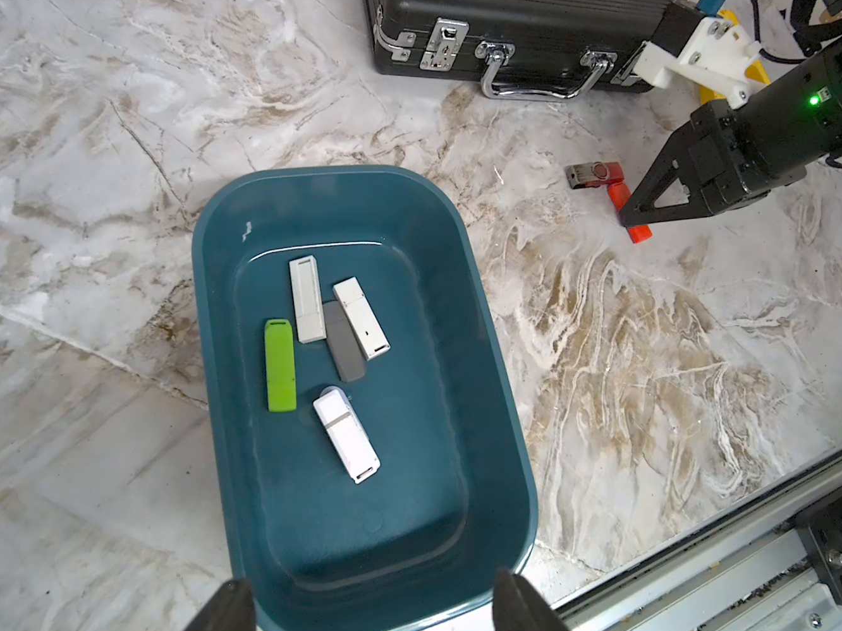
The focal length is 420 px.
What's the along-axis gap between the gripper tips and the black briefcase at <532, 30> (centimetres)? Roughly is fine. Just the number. 35
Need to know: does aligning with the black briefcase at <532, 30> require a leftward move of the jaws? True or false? false
